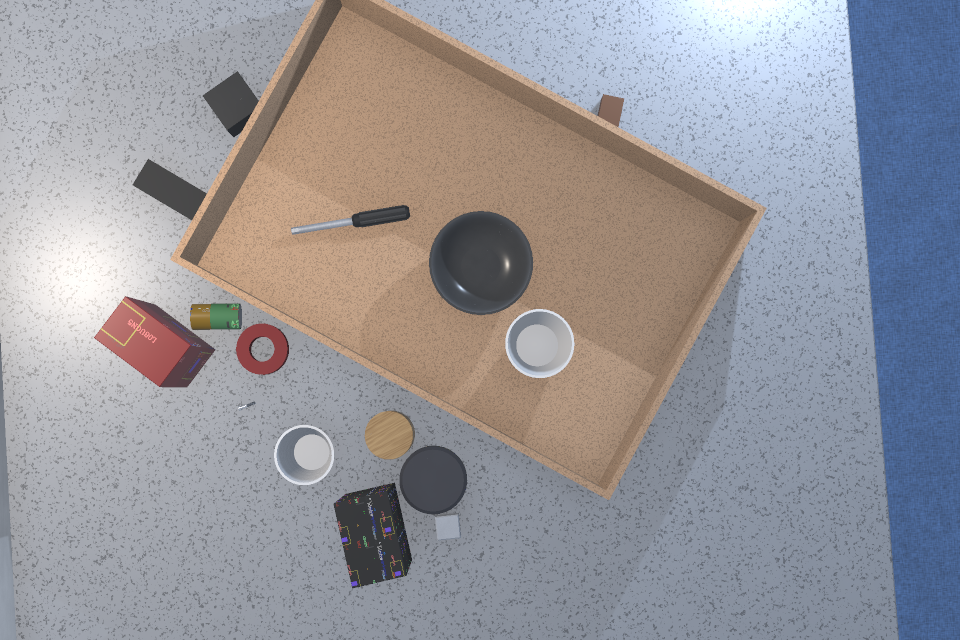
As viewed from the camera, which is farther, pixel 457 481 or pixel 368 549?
pixel 457 481

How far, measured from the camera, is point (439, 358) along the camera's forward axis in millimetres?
1905

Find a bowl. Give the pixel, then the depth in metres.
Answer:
[481,263], 1.907 metres

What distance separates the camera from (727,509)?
1901mm

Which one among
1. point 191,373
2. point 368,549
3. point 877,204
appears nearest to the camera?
point 368,549

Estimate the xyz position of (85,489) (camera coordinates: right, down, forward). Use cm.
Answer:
(-50.2, 21.6, 189.7)

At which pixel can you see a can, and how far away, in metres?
(433,480), 1.865 metres

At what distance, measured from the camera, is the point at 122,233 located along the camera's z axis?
1913 mm

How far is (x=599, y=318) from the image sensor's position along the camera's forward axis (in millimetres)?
1909

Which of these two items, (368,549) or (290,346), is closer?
(368,549)

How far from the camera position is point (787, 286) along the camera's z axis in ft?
6.285

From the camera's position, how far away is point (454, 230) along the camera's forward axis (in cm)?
188.5

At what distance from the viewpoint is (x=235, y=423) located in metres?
1.902

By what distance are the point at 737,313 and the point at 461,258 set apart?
1.184ft

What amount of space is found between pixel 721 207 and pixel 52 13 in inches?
35.25

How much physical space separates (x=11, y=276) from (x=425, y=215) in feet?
1.757

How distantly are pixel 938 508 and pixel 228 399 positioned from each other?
57.02 inches

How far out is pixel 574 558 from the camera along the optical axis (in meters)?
1.897

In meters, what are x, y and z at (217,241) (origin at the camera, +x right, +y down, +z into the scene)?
(-0.336, -0.101, 1.910)
